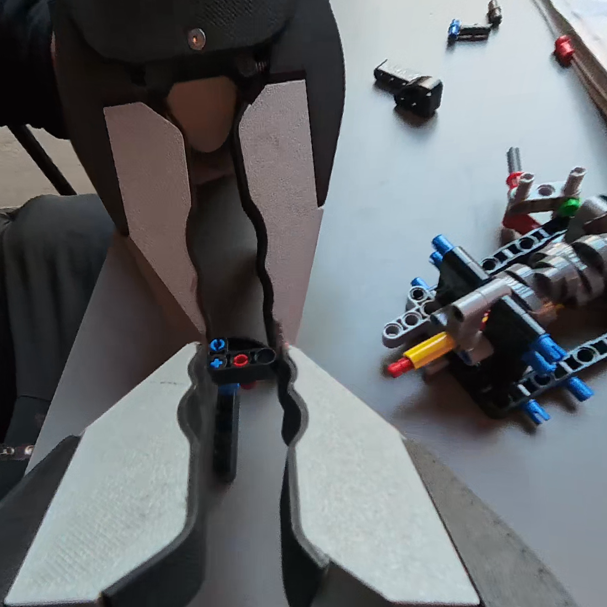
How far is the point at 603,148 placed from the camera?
9.09 inches

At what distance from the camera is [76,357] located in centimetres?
20.4

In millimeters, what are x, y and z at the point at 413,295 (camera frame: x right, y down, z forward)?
(40, 0, 182)

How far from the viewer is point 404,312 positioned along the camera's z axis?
19.5 centimetres

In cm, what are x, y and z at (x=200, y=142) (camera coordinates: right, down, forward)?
(-4.6, -6.4, 20.1)

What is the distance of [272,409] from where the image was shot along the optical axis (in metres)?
0.176

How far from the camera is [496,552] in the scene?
2.72 inches

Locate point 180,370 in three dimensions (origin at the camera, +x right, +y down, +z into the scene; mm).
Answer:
(-33, 19, 113)

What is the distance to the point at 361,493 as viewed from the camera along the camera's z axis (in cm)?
7.8

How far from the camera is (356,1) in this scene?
1.102 ft

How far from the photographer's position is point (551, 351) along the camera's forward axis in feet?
0.444

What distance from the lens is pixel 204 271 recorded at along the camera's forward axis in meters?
0.225
